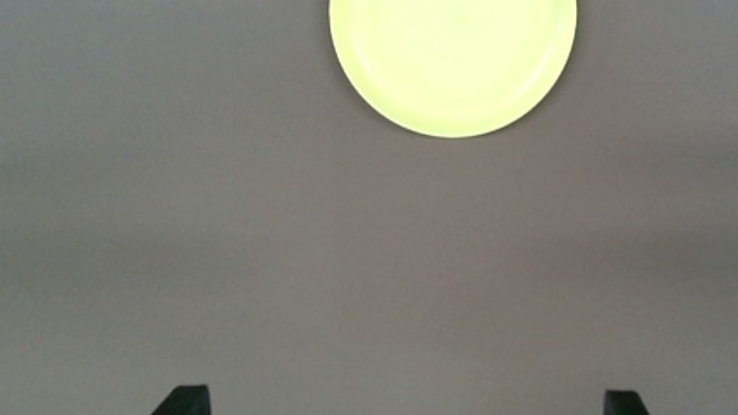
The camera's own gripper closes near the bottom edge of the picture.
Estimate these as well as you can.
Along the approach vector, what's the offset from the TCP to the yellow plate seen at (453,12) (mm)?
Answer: Approximately 366 mm
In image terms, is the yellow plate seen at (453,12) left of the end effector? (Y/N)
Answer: N
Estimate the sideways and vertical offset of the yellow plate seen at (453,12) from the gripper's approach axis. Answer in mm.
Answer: Right by 10 mm, up by 135 mm
